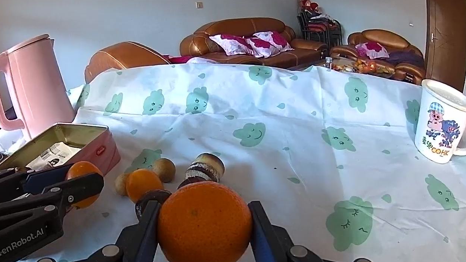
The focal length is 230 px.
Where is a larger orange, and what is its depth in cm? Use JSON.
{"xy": [204, 223], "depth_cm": 9.3}
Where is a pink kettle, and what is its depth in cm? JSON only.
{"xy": [30, 68], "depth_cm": 34.5}
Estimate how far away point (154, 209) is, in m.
0.106
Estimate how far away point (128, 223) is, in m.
0.199
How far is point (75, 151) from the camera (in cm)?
33.2
